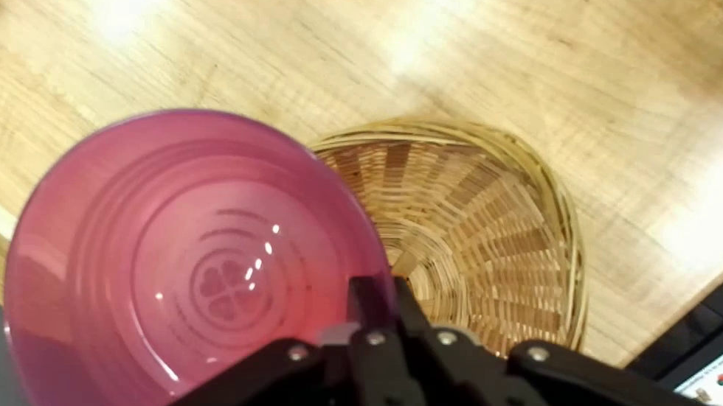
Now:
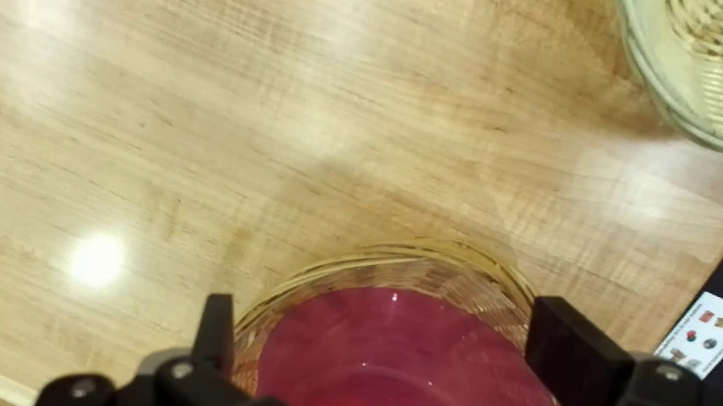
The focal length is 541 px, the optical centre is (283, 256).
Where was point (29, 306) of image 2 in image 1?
[50, 151]
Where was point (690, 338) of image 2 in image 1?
[720, 382]
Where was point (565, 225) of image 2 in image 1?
[611, 163]
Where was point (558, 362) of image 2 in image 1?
on the gripper
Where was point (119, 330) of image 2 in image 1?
hidden
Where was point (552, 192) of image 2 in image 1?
[606, 124]
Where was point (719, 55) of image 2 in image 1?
out of view
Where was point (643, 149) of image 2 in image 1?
[719, 92]
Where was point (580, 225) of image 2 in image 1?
[627, 167]
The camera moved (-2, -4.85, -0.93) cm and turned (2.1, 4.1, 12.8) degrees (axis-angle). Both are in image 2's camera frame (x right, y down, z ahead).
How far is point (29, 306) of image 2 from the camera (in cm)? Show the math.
In image 1: (50, 151)
Lens distortion: small
With the camera's turn undone = (50, 151) rotated by (-2.1, -4.1, -12.8) degrees = (-12, 228)
Parallax in y = 228 - 306 = -78 px
Pixels from centre = 228 - 256 = -28 px
Depth = (focal length * move down - pixels from centre * move ahead) / parallax = (541 * (-4.85) - (-28) * (-0.93)) / (-78) = (-2623.85 - 26.04) / (-78) = -2649.89 / (-78) = 34.0 cm
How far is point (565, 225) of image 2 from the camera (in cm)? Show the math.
In image 1: (611, 163)
Lens distortion: small
With the camera's turn undone = (611, 163) rotated by (-2.1, -4.1, -12.8) degrees = (533, 123)
Parallax in y = 123 - 225 = -102 px
Pixels from centre = 123 - 256 = -133 px
Depth = (focal length * move down - pixels from centre * move ahead) / parallax = (541 * (-4.85) - (-133) * (-0.93)) / (-102) = (-2623.85 - 123.69) / (-102) = -2747.54 / (-102) = 26.9 cm
